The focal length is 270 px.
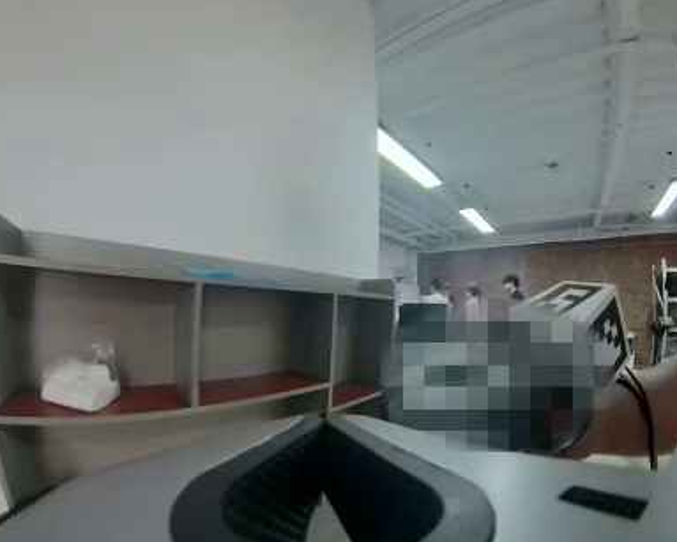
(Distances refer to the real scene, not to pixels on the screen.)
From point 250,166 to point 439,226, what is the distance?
176.25 inches

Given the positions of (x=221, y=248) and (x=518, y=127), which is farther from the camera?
(x=518, y=127)

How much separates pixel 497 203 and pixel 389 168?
2.049m

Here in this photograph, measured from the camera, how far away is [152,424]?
0.413 meters

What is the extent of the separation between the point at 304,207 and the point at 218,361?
46.0cm

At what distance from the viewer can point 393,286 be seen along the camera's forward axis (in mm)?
796

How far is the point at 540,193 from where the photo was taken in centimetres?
327.8

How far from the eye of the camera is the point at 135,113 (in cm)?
41.2

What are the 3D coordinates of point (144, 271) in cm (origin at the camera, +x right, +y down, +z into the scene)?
(-28.0, -0.1, 32.9)

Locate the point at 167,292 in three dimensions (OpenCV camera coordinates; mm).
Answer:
(-334, 40, 459)

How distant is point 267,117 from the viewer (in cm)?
65.1

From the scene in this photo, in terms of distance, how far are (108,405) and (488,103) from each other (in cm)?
275.2

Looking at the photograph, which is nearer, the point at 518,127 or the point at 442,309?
the point at 518,127

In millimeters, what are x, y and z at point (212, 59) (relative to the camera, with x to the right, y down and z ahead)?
(-307, -544, 531)

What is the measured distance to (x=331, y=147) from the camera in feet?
2.701

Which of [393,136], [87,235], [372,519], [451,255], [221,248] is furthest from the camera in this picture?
[451,255]

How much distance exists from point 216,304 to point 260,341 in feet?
0.470

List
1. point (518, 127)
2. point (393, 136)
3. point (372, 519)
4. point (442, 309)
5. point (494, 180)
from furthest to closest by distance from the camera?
1. point (494, 180)
2. point (442, 309)
3. point (518, 127)
4. point (393, 136)
5. point (372, 519)

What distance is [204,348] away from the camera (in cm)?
50.2

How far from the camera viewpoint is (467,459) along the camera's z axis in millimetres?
63

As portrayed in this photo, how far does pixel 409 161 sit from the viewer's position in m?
2.151

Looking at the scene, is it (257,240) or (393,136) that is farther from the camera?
(393,136)

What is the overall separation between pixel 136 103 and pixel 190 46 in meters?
0.224
